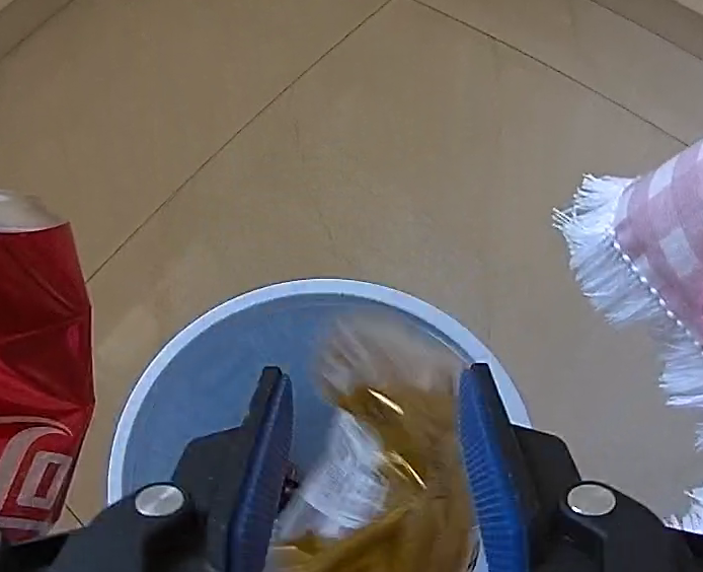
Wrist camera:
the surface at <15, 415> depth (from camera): 15.3 cm
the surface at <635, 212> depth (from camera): 16.7 cm
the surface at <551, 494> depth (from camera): 8.5 cm
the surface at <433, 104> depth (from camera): 76.2 cm
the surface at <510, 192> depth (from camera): 70.0 cm
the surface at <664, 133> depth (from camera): 71.4 cm
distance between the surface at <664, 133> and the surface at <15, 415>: 78.1 cm
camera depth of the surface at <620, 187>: 18.6 cm
